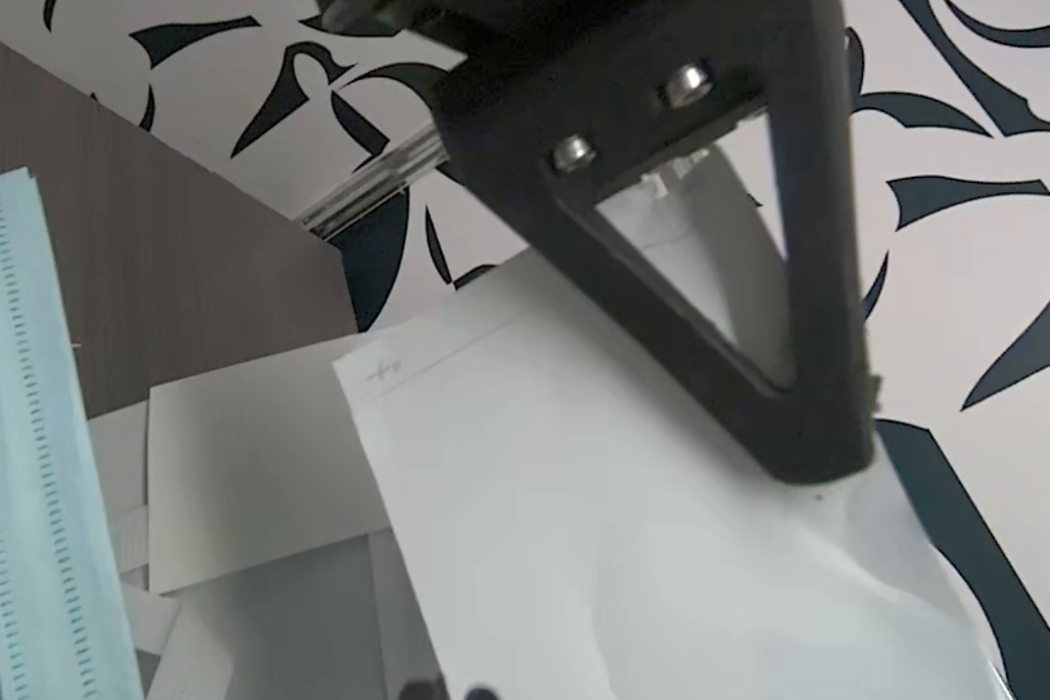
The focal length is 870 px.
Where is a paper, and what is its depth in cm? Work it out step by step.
Location: (262, 490)
Endpoints: (229, 368), (279, 557)
Size in the image = √((279 - 229)² + (557 - 368)²) = 196 px
True size ≈ 8.4 cm
Depth = focal length · true size / size in the image = 870 · 8.4 / 196 = 37.3 cm
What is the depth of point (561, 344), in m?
0.161
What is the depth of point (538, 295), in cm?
16.4
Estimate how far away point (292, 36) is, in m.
0.844
